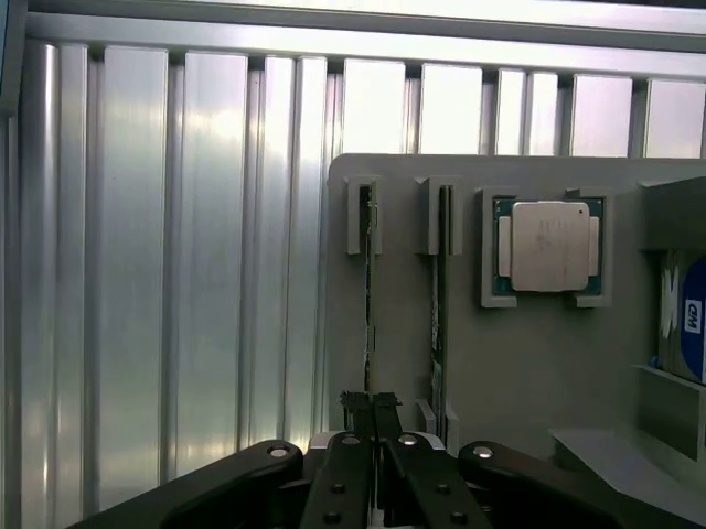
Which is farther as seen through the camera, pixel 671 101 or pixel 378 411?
pixel 671 101

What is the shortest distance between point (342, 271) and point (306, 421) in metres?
0.08

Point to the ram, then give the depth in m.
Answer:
[366,297], 0.218 m

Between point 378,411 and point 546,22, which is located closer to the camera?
point 378,411

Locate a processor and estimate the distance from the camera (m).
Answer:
(548, 246), 0.206 m

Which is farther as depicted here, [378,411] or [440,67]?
[440,67]

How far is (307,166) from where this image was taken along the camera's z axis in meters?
0.22

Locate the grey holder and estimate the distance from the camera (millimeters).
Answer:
(517, 364), 222 millimeters

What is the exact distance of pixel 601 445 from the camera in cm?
21.2

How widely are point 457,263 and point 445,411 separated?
71 mm

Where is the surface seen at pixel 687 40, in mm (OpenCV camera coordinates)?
(177, -121, 227)

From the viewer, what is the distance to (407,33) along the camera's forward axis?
22.3 centimetres

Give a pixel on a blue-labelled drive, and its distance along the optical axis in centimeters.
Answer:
(691, 320), 19.8 centimeters

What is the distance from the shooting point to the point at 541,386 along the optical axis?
0.732 ft

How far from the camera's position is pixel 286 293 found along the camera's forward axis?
224 mm

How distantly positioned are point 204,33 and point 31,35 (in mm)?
84

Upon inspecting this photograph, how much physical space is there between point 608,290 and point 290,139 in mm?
174

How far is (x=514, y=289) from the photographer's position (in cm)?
20.7

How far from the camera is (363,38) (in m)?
0.22

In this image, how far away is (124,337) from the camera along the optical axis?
8.72 inches

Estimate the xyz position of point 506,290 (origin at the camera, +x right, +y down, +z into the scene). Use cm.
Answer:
(7.5, 1.0, 21.0)
